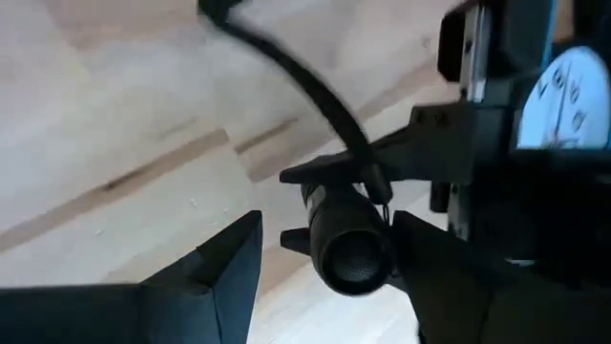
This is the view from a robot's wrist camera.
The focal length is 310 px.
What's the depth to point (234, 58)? 17.9 centimeters
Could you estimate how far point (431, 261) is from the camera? 8.0 centimeters
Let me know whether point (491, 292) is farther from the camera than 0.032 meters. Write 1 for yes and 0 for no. 1
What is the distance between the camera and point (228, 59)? 17.8 centimeters
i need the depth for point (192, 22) 16.6 centimeters
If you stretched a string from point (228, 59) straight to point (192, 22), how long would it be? 2.6 centimeters
